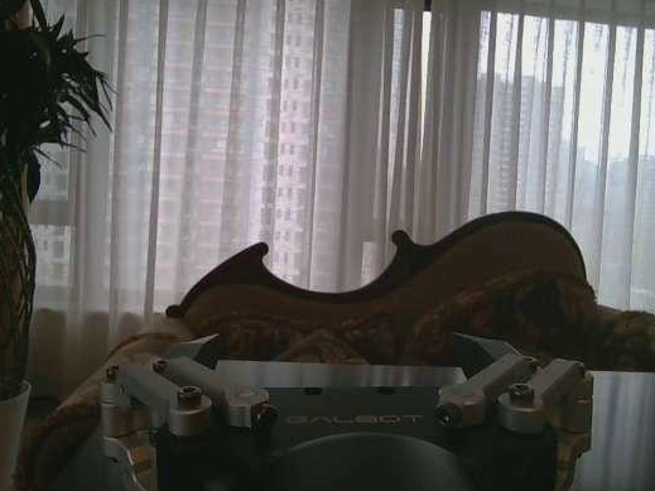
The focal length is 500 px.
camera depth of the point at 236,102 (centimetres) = 241.1
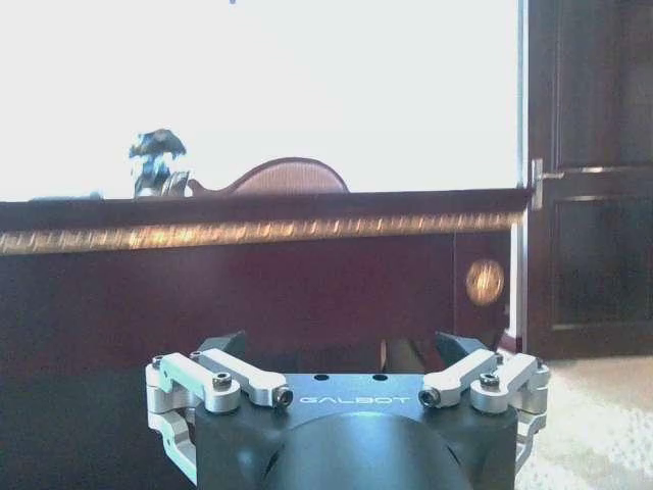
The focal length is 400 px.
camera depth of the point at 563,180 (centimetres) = 171.7
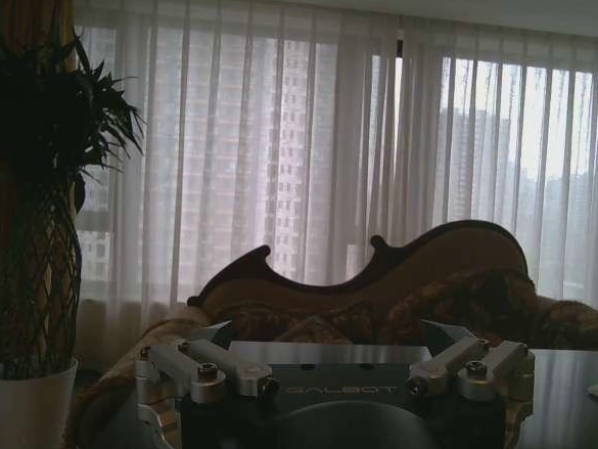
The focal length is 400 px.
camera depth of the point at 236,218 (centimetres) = 246.2
